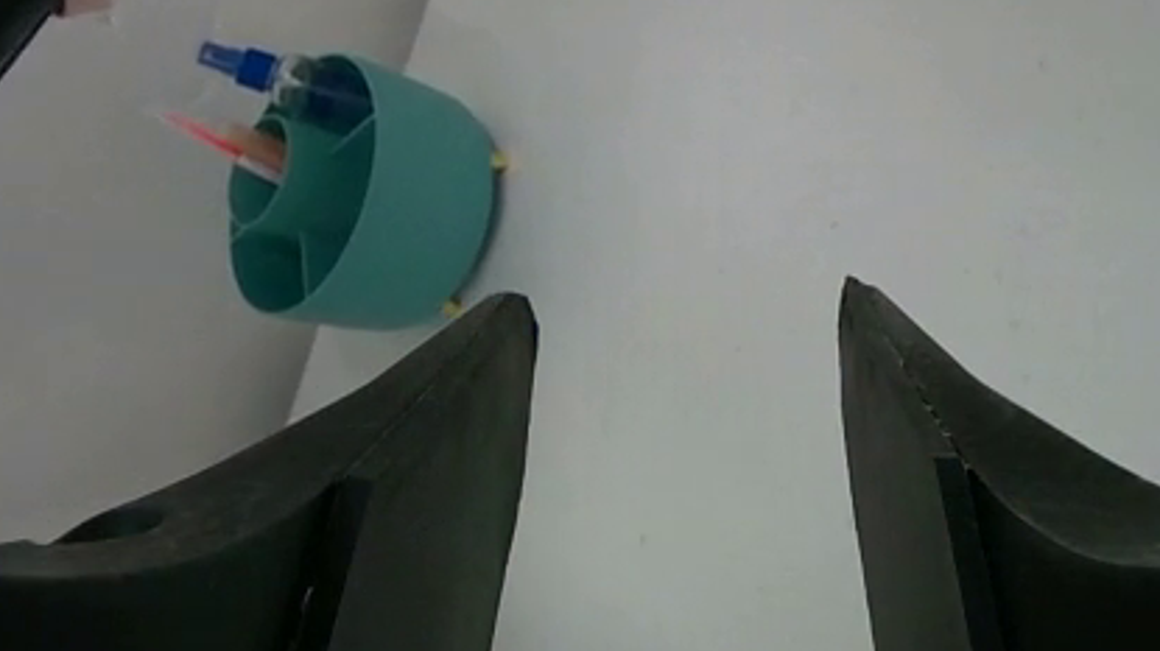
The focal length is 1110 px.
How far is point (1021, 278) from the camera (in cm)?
42.0
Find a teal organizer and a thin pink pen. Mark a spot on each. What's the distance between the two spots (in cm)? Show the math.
Teal organizer: pixel (370, 233), depth ≈ 55.5 cm
Thin pink pen: pixel (208, 135), depth ≈ 58.7 cm
Difference in the image plane ≈ 11.0 cm
Depth difference = 58.7 − 55.5 = 3.2 cm
Total distance = √(difference in the image plane² + depth difference²) = √(11.0² + 3.2²) = 11.5 cm
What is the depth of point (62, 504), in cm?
67.4
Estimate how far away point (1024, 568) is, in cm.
6.1
